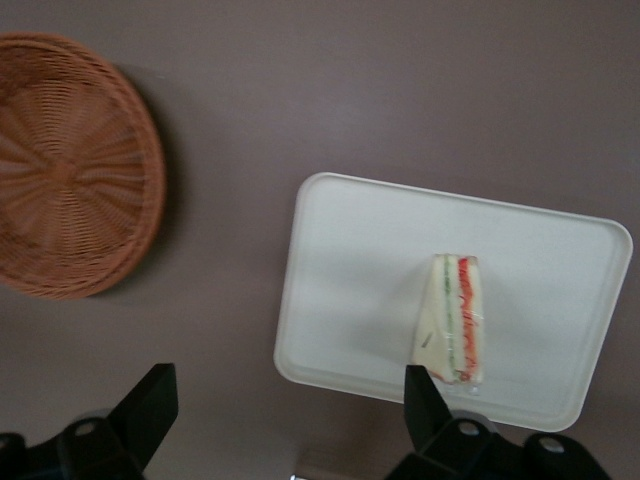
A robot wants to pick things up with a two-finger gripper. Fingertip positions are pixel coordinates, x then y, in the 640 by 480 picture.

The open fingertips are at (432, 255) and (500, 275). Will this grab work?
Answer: No

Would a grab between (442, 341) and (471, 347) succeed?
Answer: No

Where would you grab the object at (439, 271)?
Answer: [[414, 359], [491, 371]]

